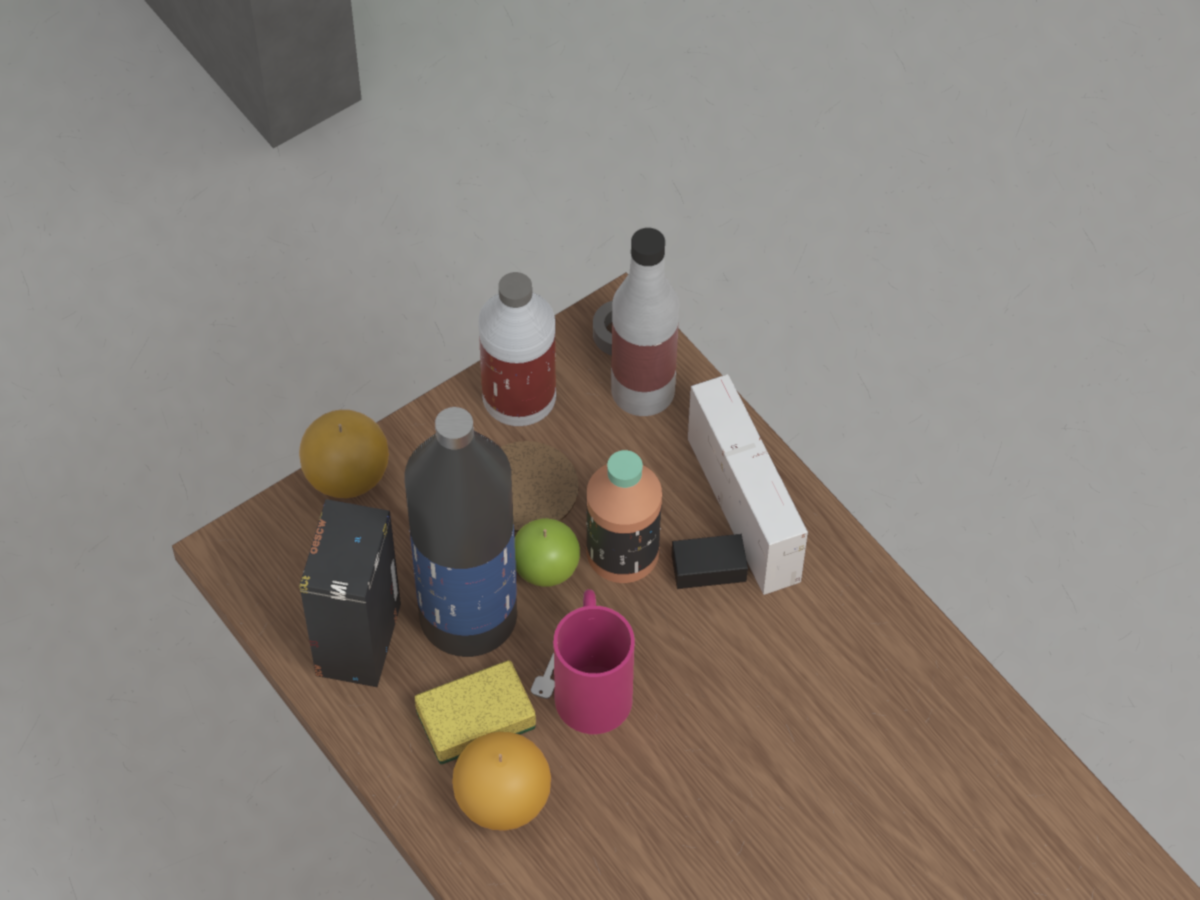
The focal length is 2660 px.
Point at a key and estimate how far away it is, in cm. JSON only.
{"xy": [544, 683], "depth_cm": 233.6}
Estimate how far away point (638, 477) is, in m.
2.289
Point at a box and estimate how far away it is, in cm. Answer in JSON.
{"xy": [351, 592], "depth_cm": 220.2}
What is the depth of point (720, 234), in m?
3.566
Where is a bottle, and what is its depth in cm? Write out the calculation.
Pixel: (462, 537)
Edge pixels: (410, 534), (513, 529)
Size in pixels = √((513 - 410)² + (534 - 529)²) = 103 px
True size ≈ 8.6 cm
Distance from the camera = focal length · true size / size in pixels = 2660 · 8.6 / 103 = 222.1 cm
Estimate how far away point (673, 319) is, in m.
2.383
